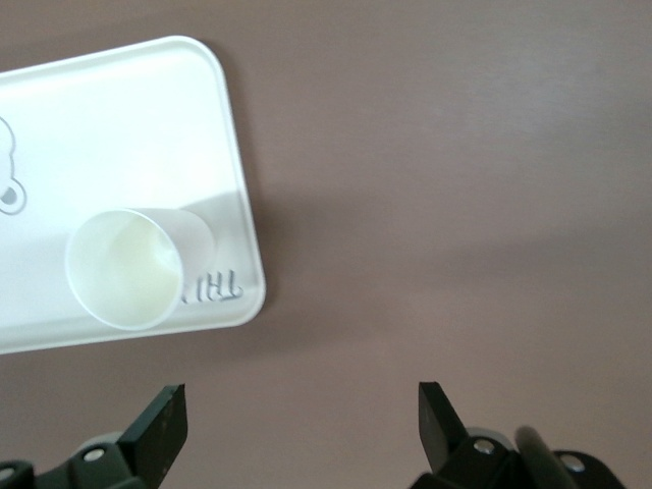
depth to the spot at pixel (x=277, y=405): 34.6 centimeters
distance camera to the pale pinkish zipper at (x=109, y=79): not in the image
